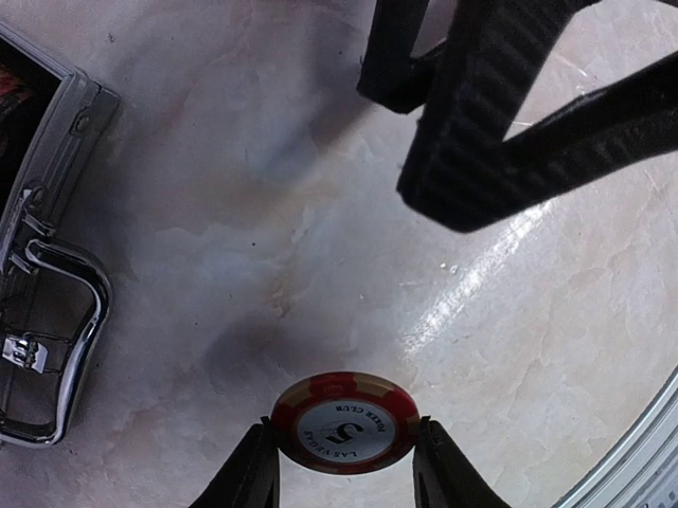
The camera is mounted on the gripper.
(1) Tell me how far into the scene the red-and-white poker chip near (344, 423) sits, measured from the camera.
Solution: 3.5 in.
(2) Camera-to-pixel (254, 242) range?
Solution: 4.8 in.
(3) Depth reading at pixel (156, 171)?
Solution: 4.7 in.
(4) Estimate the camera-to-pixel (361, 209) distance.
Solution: 4.8 in.
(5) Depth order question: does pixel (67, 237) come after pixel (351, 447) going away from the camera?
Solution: Yes.
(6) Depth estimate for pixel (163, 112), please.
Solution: 4.6 in.
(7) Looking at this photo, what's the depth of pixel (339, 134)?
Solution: 4.7 in.
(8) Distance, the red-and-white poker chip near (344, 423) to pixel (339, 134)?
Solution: 3.5 in.
